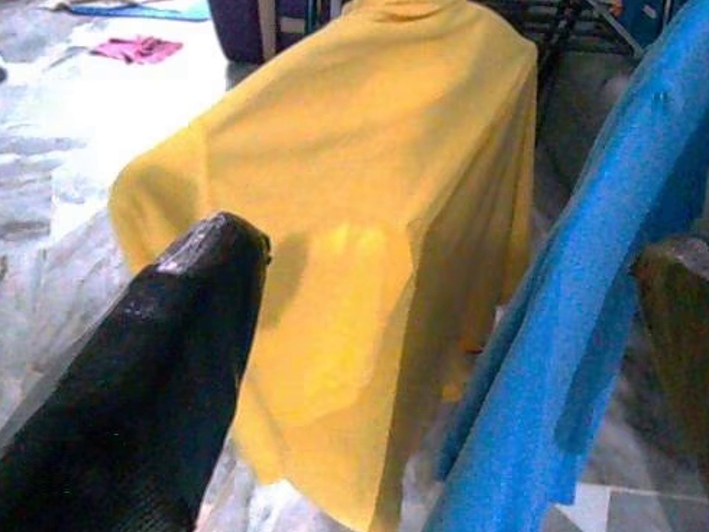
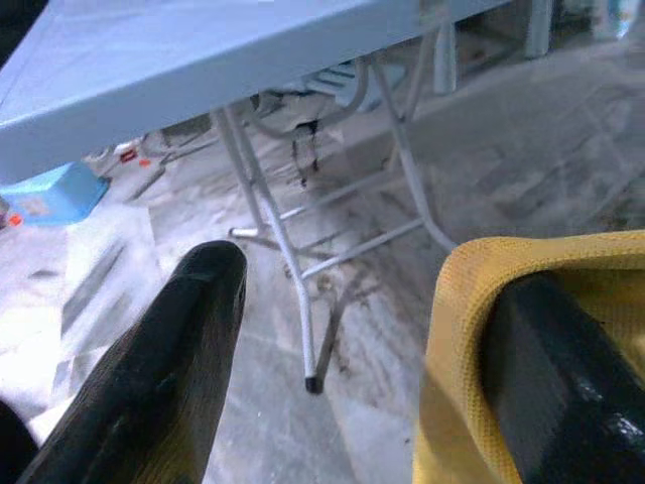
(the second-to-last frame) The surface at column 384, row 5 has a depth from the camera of twelve inches.
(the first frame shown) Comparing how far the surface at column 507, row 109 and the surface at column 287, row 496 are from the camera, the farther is the surface at column 287, row 496.
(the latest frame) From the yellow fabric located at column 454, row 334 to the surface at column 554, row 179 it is forty-eight inches.
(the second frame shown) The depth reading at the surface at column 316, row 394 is thirty-four inches.
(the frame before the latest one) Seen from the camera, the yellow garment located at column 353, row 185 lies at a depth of thirteen inches.
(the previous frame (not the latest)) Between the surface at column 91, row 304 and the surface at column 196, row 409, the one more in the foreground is the surface at column 196, row 409.
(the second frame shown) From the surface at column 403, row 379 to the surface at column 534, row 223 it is twenty-one inches.
